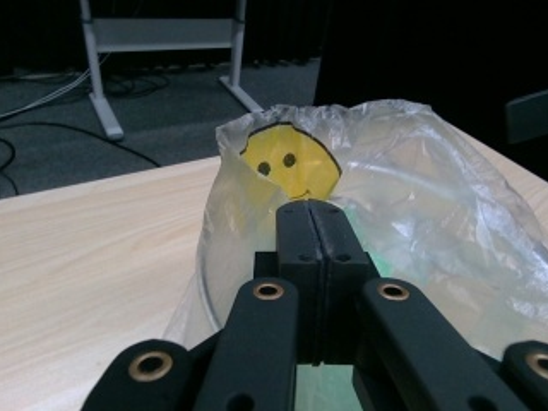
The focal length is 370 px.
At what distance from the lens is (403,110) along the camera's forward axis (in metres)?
0.209

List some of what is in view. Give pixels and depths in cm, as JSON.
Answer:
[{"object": "bag", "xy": [425, 197], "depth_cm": 19.7}]

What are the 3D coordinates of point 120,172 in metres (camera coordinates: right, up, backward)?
(-0.626, 0.137, -1.517)

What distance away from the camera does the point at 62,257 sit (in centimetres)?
33.4

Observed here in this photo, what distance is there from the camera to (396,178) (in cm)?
19.9

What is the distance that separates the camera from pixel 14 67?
1.969m

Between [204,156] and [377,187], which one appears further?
[204,156]

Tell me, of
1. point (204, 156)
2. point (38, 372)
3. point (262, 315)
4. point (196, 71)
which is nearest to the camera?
point (262, 315)

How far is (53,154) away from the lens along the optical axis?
5.062 ft

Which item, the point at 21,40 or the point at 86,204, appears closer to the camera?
the point at 86,204

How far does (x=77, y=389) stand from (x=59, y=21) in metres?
2.246

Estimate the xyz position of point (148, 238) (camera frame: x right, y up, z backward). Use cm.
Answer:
(-12.4, -3.3, -36.8)

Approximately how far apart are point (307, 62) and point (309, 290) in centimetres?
301.5

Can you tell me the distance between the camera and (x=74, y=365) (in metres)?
0.267

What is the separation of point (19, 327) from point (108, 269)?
0.078 meters

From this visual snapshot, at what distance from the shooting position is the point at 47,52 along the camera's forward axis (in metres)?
2.004

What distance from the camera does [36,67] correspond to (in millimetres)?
2025

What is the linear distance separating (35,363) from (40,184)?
1352mm
